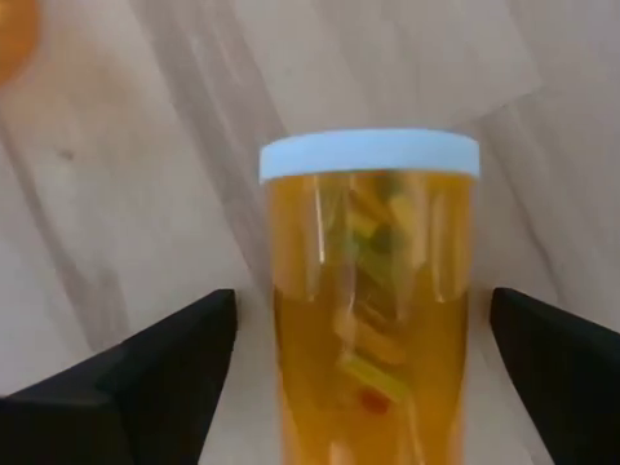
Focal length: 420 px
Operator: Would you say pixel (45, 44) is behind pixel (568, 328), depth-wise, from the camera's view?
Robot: Yes.
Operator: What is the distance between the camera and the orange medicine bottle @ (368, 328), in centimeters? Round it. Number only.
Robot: 8
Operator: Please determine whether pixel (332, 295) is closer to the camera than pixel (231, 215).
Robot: Yes.
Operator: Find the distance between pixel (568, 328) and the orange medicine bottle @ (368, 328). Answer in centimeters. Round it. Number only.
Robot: 4
